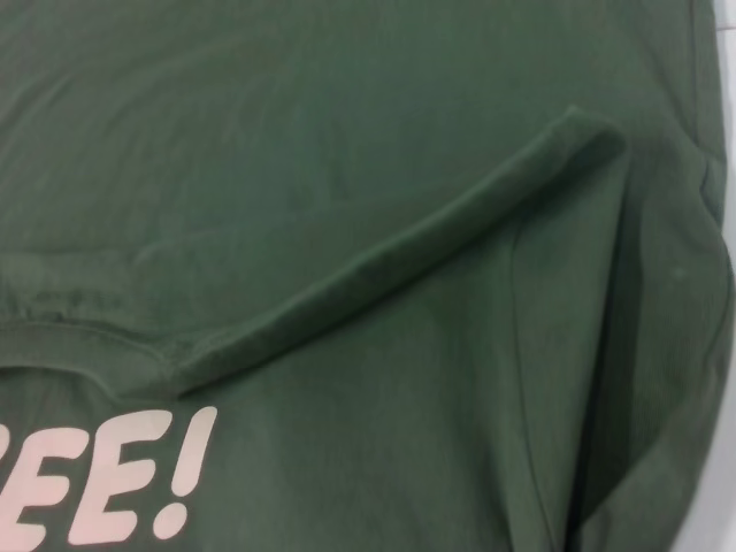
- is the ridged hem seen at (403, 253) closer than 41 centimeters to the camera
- yep
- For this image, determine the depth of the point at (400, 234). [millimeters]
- 277 millimeters
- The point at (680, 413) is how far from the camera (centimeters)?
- 21.4 centimeters
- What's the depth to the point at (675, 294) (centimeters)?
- 23.2 centimeters
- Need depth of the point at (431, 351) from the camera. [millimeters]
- 256 millimeters
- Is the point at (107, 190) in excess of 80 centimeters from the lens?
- nope
